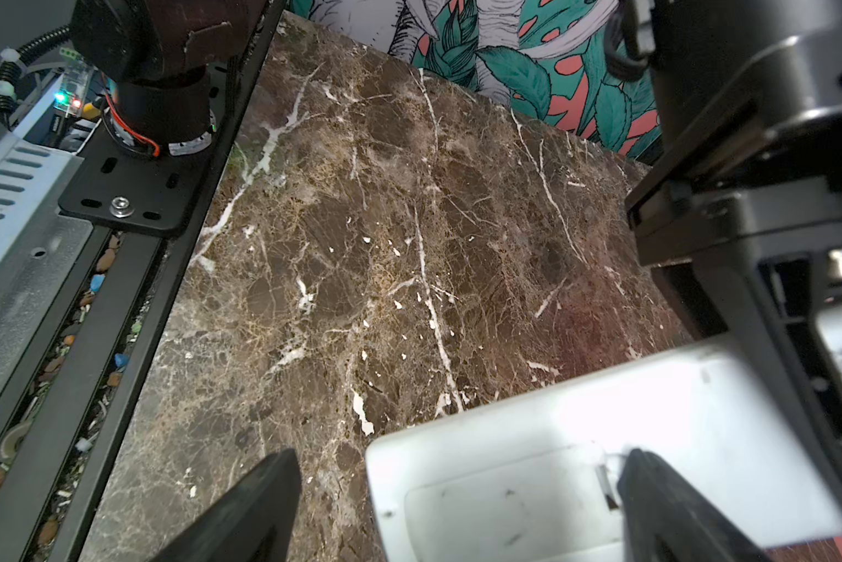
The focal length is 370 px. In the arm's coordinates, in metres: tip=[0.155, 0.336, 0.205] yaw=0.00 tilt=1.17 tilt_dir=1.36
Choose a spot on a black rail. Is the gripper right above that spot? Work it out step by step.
Black rail: at (123, 274)
Where the gripper would land: (421, 487)
Offset right in the image ≈ -0.158 m
Offset up in the image ≈ 0.134 m
Image right, in the arm's axes = (cos(yaw), sin(yaw)) = (cos(0.00), sin(0.00)) = (1.000, 0.000)
Image up, in the arm's axes = (-sin(yaw), cos(yaw)) = (0.000, 1.000)
Move = offset right * image right + offset up * image up = -0.158 * (1.000, 0.000) + 0.134 * (0.000, 1.000) = (-0.158, 0.134) m
Target = tip + move = (0.155, 0.336) + (-0.158, 0.134) = (-0.003, 0.470) m
Distance to move = sqrt((-0.158)^2 + 0.134^2) = 0.207 m
Lined up (within 0.02 m)? 0.207 >= 0.02, so no
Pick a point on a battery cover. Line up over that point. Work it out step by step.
Battery cover: at (505, 504)
Where the gripper would land: (421, 487)
Offset right in the image ≈ 0.021 m
Offset up in the image ≈ -0.005 m
Image right, in the arm's axes = (cos(yaw), sin(yaw)) = (cos(0.00), sin(0.00)) = (1.000, 0.000)
Image up, in the arm's axes = (-sin(yaw), cos(yaw)) = (0.000, 1.000)
Move = offset right * image right + offset up * image up = 0.021 * (1.000, 0.000) + (-0.005) * (0.000, 1.000) = (0.021, -0.005) m
Target = tip + move = (0.155, 0.336) + (0.021, -0.005) = (0.176, 0.331) m
Distance to move = sqrt(0.021^2 + (-0.005)^2) = 0.022 m
Lined up before the move (within 0.02 m)? 0.022 >= 0.02, so no
